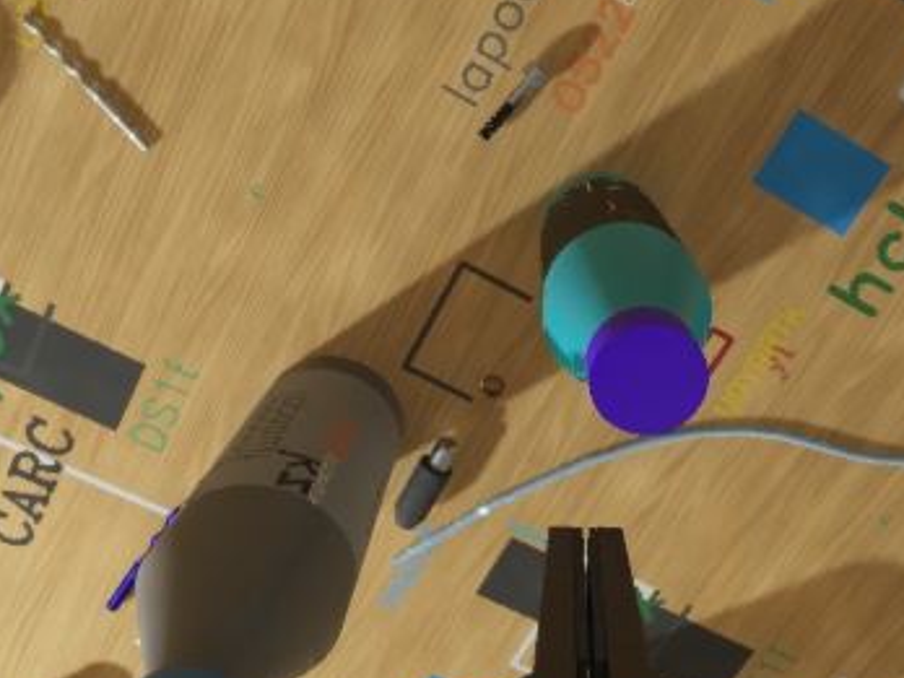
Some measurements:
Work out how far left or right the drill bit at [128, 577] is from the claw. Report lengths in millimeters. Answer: Around 212 millimeters left.
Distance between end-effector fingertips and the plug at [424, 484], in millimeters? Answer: 211 millimeters in a straight line.
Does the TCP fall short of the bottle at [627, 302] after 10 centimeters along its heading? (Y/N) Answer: N
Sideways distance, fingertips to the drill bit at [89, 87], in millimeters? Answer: Close to 191 millimeters left.
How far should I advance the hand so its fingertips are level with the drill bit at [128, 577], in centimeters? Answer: That'd be 18.5 centimeters.
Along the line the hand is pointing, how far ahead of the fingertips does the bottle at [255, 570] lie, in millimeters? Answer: 57 millimeters more.
